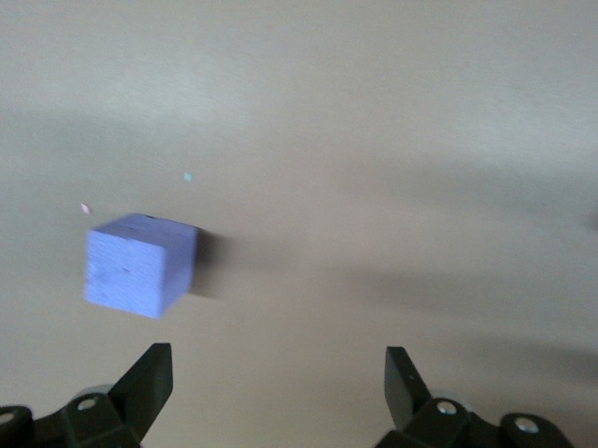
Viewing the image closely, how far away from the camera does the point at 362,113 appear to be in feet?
0.922

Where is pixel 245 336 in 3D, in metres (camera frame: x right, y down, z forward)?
(-0.051, 0.098, 0.326)

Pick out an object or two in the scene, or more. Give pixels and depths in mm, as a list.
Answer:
- purple block (141, 265): 249 mm

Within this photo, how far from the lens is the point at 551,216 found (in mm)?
284

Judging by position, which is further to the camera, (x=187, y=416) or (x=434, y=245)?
(x=187, y=416)

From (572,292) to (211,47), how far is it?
351 millimetres

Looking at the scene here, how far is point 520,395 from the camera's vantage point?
12.42 inches

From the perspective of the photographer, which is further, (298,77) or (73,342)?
(73,342)

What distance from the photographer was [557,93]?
0.266 metres

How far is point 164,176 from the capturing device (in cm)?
30.3

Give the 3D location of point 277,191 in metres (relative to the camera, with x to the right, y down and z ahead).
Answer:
(-0.020, -0.030, 0.298)

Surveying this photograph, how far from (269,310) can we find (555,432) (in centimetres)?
24.5

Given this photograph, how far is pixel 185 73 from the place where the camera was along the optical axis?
0.932 feet

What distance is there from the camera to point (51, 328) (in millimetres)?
341

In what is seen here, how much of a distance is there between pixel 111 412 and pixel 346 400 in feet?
0.890

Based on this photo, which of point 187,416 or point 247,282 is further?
point 187,416

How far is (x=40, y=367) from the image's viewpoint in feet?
1.148

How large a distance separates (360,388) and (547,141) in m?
0.256
